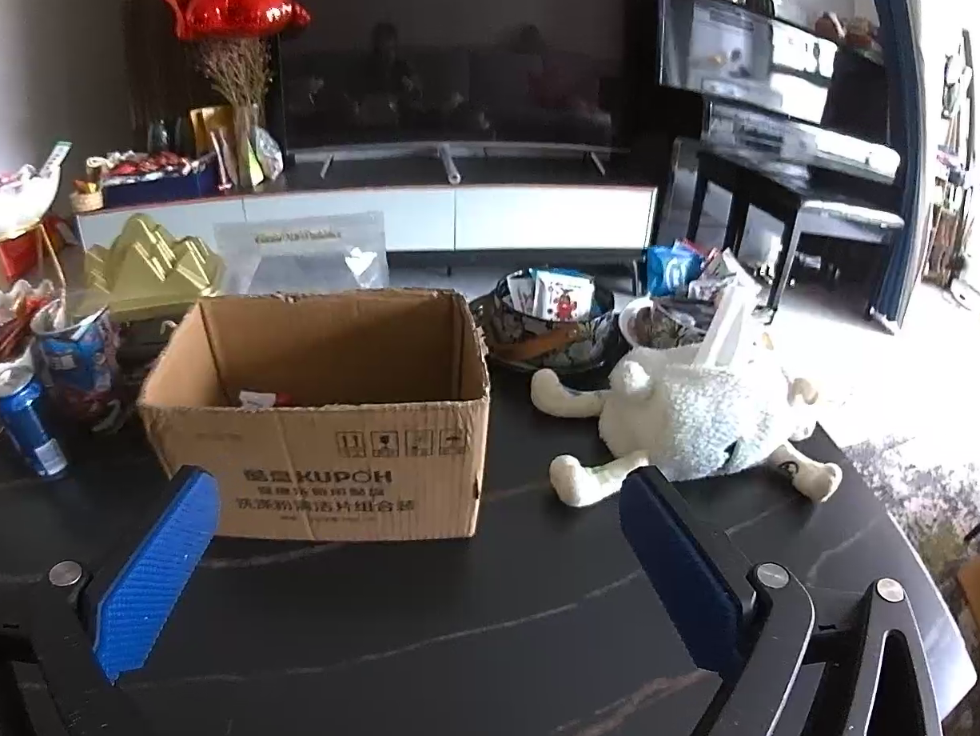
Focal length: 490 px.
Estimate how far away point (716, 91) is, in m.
1.402
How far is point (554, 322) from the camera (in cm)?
52.6
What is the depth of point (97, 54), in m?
2.574
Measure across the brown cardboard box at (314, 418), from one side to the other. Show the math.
Actual size ≈ 20.8 cm
Edge pixels: (310, 293), (318, 543)
Apparent size = √((318 - 310)² + (543 - 293)²) = 250 px
